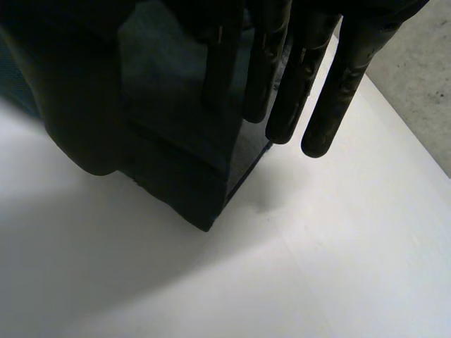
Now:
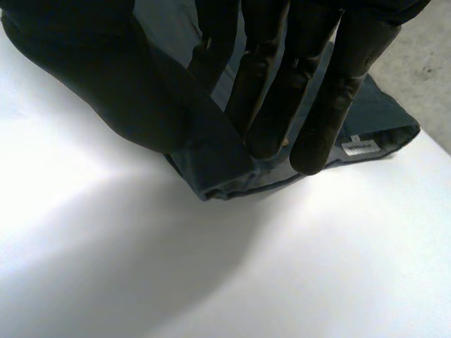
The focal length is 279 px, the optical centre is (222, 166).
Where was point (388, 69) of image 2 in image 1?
[402, 89]
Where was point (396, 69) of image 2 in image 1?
[410, 90]
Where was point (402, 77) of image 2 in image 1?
[415, 99]
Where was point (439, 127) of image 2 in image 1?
[444, 151]
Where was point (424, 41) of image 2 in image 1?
[441, 67]
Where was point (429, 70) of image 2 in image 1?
[442, 95]
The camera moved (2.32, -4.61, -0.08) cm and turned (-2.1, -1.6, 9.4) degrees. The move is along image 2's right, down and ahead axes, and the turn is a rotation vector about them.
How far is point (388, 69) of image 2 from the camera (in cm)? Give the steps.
In image 1: (402, 89)
Lens distortion: small
With the camera's turn undone = (402, 89) rotated by (2.1, 1.6, -9.4) degrees = (399, 46)
Shift in y = 46 - 69 = -23 px
Pixels from centre = 46 - 166 = -120 px
Depth = (focal length * move down - pixels from centre * move ahead) / shift = (279 * (-4.61) - (-120) * (-0.08)) / (-23) = (-1286.19 - 9.6) / (-23) = -1295.79 / (-23) = 56.3 cm
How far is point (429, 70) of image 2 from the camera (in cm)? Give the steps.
In image 1: (442, 95)
Lens distortion: small
With the camera's turn undone = (442, 95) rotated by (2.1, 1.6, -9.4) degrees = (442, 45)
Shift in y = 45 - 70 = -25 px
Pixels from centre = 45 - 166 = -121 px
Depth = (focal length * move down - pixels from centre * move ahead) / shift = (279 * (-4.61) - (-121) * (-0.08)) / (-25) = (-1286.19 - 9.68) / (-25) = -1295.87 / (-25) = 51.8 cm
